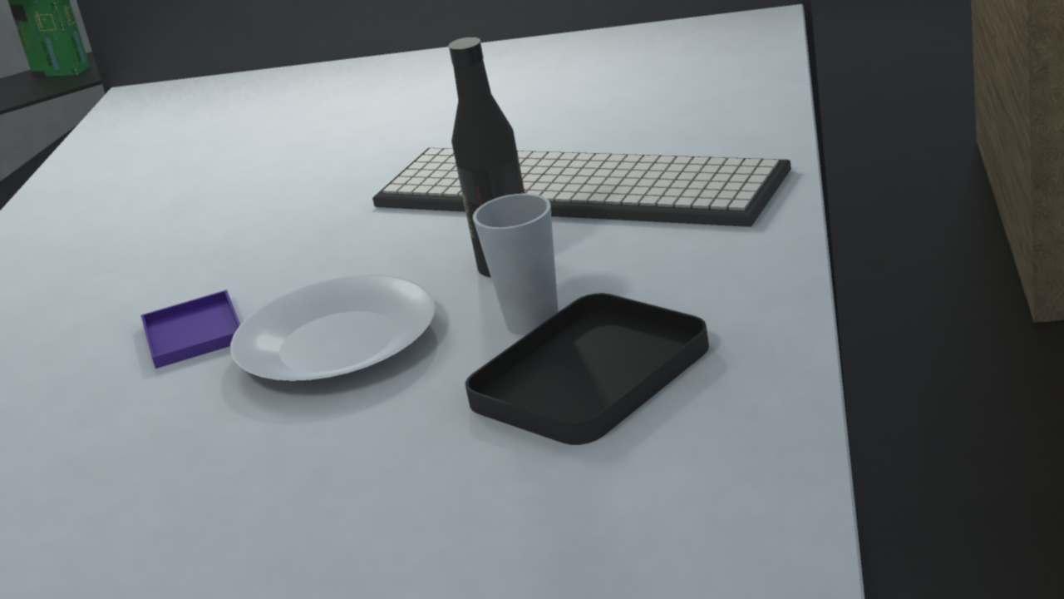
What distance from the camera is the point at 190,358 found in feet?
5.043

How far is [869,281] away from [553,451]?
6.395 feet

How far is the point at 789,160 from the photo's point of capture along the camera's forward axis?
5.497 feet

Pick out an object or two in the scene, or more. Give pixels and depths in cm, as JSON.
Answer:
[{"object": "bottle", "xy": [480, 140], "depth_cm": 151.1}]

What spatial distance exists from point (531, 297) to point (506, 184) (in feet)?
0.462

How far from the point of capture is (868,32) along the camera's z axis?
430.3 centimetres

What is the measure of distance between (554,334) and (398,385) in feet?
0.481

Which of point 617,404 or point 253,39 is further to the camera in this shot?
point 253,39

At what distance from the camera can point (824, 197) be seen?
2.257 m

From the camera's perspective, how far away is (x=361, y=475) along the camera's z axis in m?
1.311

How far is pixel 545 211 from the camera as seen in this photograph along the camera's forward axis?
4.669 feet

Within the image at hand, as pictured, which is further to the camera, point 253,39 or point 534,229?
point 253,39

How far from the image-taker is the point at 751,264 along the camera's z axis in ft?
4.979

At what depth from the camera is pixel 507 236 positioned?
141.1 centimetres

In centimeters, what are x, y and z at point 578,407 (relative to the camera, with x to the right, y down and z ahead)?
(3.8, 8.9, 134.1)

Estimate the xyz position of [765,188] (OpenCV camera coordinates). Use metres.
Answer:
(0.235, -0.111, 1.623)

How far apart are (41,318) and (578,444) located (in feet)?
2.182

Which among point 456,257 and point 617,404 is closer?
point 617,404
